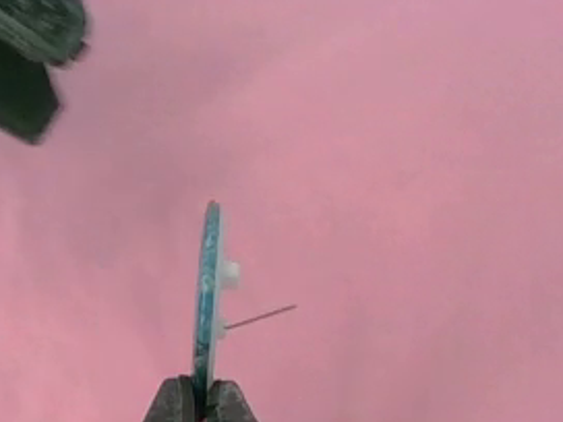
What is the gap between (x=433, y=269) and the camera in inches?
14.01

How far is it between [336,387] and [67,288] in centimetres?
12.5

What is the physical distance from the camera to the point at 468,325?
1.112ft

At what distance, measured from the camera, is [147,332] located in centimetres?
33.6

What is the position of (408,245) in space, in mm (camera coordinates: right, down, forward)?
(55, 16, 364)

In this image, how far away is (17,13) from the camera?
0.160m

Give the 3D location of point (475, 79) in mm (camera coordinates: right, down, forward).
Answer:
(96, -64, 426)

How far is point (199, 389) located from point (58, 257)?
0.789ft

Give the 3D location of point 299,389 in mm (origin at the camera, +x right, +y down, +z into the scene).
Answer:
(7, 72, 320)

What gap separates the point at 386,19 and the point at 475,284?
17.0 centimetres

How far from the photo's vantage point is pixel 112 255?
0.360 metres

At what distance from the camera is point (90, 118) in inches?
16.18

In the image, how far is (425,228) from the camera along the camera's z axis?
370mm

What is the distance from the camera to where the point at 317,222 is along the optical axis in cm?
37.2

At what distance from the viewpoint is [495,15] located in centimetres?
45.4

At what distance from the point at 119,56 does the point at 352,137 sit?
13.4 centimetres

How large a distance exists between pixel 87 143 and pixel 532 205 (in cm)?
21.2

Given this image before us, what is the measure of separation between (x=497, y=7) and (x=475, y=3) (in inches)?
0.48
